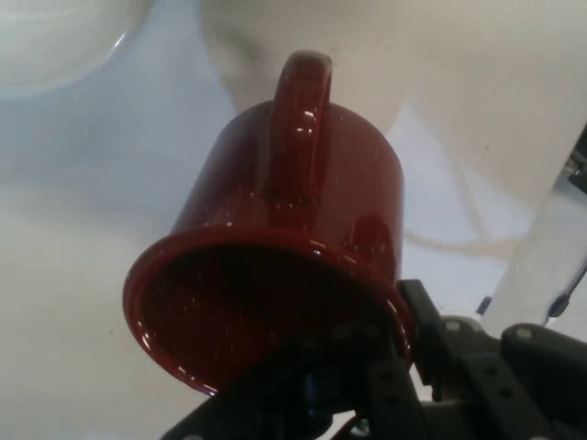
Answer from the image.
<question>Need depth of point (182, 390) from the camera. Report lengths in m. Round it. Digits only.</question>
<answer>0.37</answer>
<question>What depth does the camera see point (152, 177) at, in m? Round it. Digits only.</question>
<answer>0.29</answer>
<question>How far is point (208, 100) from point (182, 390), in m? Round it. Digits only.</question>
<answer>0.20</answer>
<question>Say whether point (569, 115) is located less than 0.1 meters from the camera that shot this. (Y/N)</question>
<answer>N</answer>
